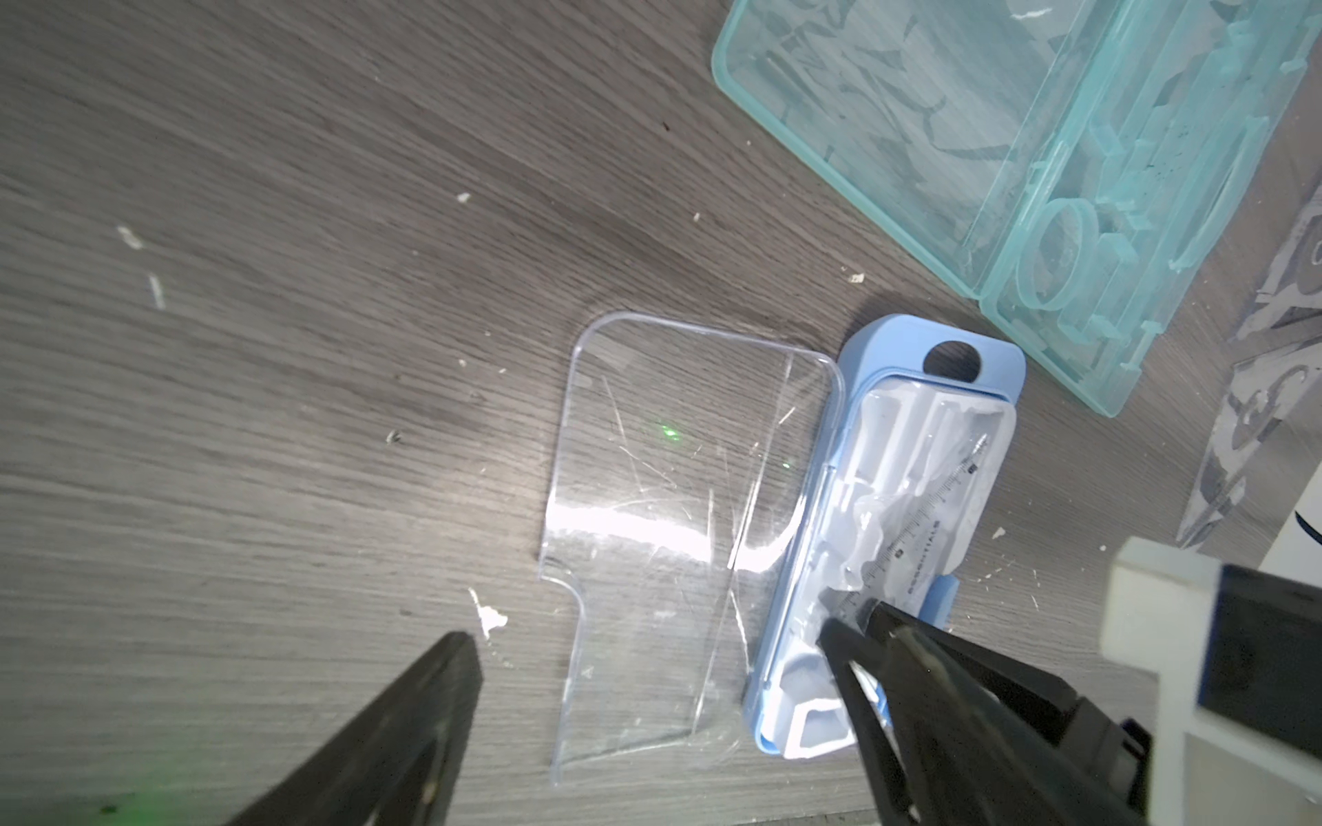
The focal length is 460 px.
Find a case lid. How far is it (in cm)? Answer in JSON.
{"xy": [695, 417], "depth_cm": 16.8}
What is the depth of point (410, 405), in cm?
13.0
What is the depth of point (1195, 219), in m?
0.26
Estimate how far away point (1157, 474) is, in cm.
33.4
